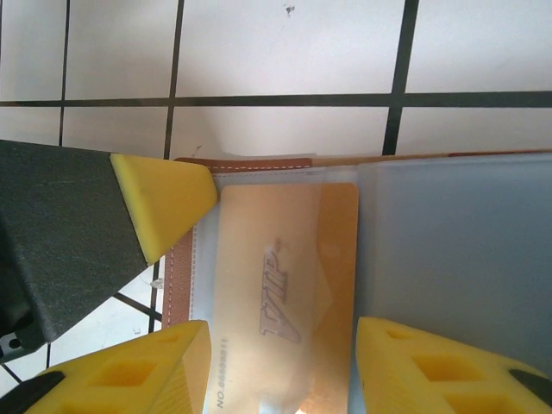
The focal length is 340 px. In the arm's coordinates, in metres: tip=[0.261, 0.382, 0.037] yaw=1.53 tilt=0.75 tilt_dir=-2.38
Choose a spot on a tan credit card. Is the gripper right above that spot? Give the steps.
Tan credit card: pixel (285, 260)
Where the gripper would land: (313, 320)
Offset right in the image ≈ -0.009 m
Offset up in the image ≈ 0.019 m
Image right, in the arm's axes = (cos(yaw), sin(yaw)) = (cos(1.53), sin(1.53)) = (0.041, 0.999)
Image up, in the arm's axes = (-sin(yaw), cos(yaw)) = (-0.999, 0.041)
Move = offset right × image right + offset up × image up = -0.009 × (0.041, 0.999) + 0.019 × (-0.999, 0.041) = (-0.019, -0.008) m
New position = tip + move = (0.261, 0.382) + (-0.019, -0.008) = (0.242, 0.374) m
Distance to move = √((-0.019)² + (-0.008)²) = 0.021 m
Lined up (within 0.02 m)? 0.021 ≥ 0.02, so no
